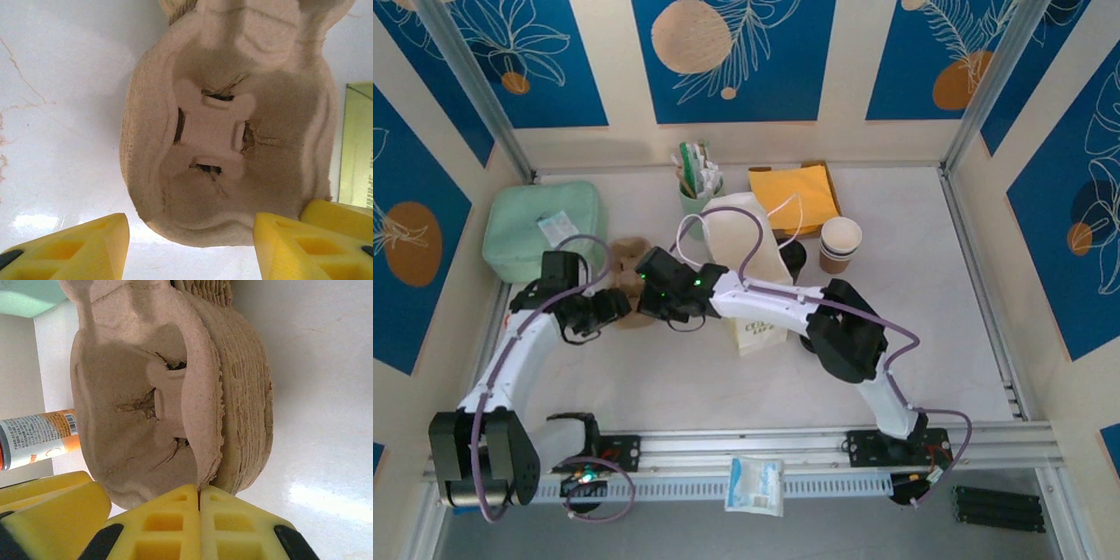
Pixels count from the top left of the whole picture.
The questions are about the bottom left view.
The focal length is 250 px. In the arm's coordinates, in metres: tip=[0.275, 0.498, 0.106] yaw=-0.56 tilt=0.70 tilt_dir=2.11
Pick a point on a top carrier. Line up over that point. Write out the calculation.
Top carrier: at (147, 385)
Where the gripper would land: (277, 443)
Offset right in the image ≈ -0.072 m
Offset up in the image ≈ 0.038 m
Image right, in the arm's axes = (cos(yaw), sin(yaw)) = (cos(-0.56), sin(-0.56)) = (0.847, -0.531)
Image up, in the arm's axes = (-sin(yaw), cos(yaw)) = (0.531, 0.847)
Move = offset right × image right + offset up × image up = -0.072 × (0.847, -0.531) + 0.038 × (0.531, 0.847) = (-0.041, 0.070) m
New position = tip + move = (0.275, 0.498) + (-0.041, 0.070) = (0.234, 0.568) m
Length of the move = √((-0.041)² + 0.070²) = 0.081 m
Lined up to begin with (within 0.02 m)? 0.081 ≥ 0.02, so no
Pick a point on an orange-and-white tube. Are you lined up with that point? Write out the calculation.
Orange-and-white tube: at (35, 441)
Where the gripper would land: (277, 443)
Offset right in the image ≈ -0.238 m
Offset up in the image ≈ -0.029 m
Image right, in the arm's axes = (cos(yaw), sin(yaw)) = (cos(-0.56), sin(-0.56)) = (0.847, -0.531)
Image up, in the arm's axes = (-sin(yaw), cos(yaw)) = (0.531, 0.847)
Move = offset right × image right + offset up × image up = -0.238 × (0.847, -0.531) + (-0.029) × (0.531, 0.847) = (-0.217, 0.102) m
New position = tip + move = (0.275, 0.498) + (-0.217, 0.102) = (0.058, 0.600) m
Length of the move = √((-0.217)² + 0.102²) = 0.240 m
Lined up (within 0.02 m)? 0.240 ≥ 0.02, so no
